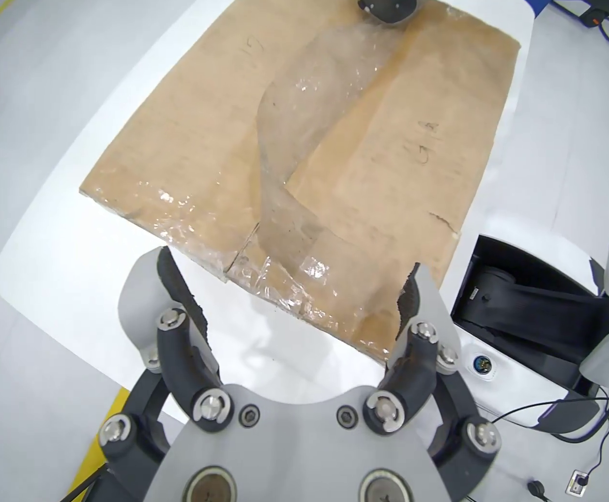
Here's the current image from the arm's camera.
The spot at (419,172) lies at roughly 6.3 inches from the camera.
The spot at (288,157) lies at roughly 6.3 inches from the camera.
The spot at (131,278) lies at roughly 3.1 inches from the camera.
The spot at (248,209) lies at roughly 6.0 inches from the camera.
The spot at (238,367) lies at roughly 10.8 inches from the camera.
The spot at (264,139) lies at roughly 6.2 inches from the camera.
